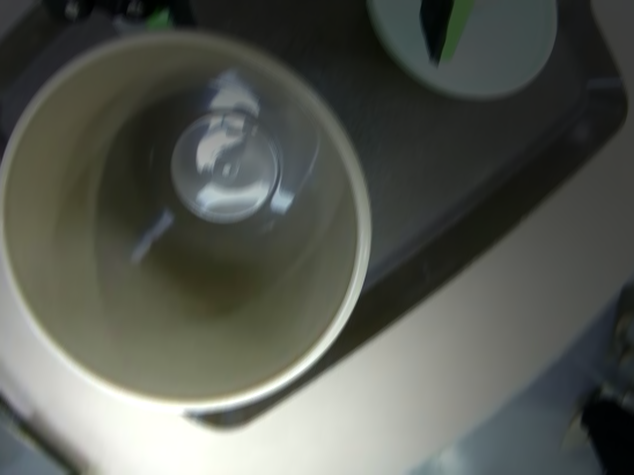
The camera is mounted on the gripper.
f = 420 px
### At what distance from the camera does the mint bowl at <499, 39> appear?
21.2 centimeters

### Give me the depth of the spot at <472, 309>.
27.3 centimeters

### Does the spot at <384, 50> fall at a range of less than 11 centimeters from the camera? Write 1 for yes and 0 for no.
0

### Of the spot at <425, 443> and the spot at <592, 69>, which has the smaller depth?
the spot at <592, 69>

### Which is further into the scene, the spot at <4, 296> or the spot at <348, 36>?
the spot at <4, 296>

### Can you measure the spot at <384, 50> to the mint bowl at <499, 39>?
7.0 centimeters

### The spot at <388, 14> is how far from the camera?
19.6 centimeters

